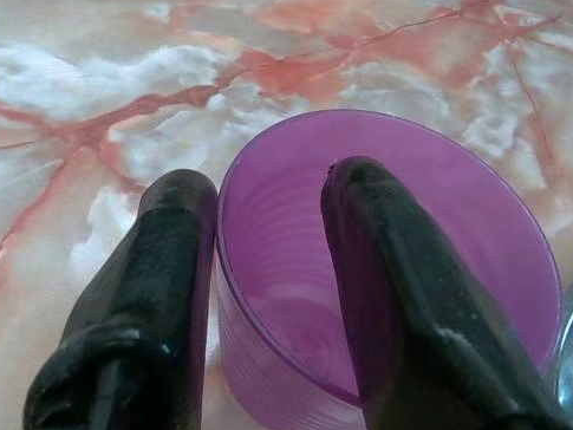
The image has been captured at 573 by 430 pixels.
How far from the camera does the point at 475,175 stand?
0.136 meters

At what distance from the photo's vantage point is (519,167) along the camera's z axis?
10.88 inches

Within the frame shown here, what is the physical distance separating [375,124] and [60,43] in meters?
0.209

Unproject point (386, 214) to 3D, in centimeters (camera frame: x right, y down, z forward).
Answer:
(1.5, 0.0, 7.5)

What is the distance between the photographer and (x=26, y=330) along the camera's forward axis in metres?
0.160

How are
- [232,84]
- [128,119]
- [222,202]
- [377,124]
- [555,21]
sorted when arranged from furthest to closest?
[555,21], [232,84], [128,119], [377,124], [222,202]

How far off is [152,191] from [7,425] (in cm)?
10.5

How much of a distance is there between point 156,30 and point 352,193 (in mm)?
244

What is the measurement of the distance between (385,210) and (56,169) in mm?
177

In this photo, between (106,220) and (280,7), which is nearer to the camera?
(106,220)

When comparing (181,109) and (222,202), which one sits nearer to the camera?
(222,202)

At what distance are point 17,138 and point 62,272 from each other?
77mm

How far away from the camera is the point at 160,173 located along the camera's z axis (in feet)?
0.711

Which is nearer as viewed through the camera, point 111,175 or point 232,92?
point 111,175

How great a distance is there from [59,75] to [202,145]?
0.290 feet

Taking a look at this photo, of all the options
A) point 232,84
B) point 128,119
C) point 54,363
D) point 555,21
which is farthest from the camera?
point 555,21

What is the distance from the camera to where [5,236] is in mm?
181

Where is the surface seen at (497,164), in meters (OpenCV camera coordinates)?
(0.116, -0.028, 0.273)

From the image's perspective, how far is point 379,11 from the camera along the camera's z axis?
0.355m

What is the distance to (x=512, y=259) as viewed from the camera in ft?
0.426

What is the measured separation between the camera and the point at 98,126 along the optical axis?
0.227 meters

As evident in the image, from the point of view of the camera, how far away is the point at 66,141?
0.714 ft

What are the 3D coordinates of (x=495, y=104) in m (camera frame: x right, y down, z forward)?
(0.129, -0.069, 0.309)
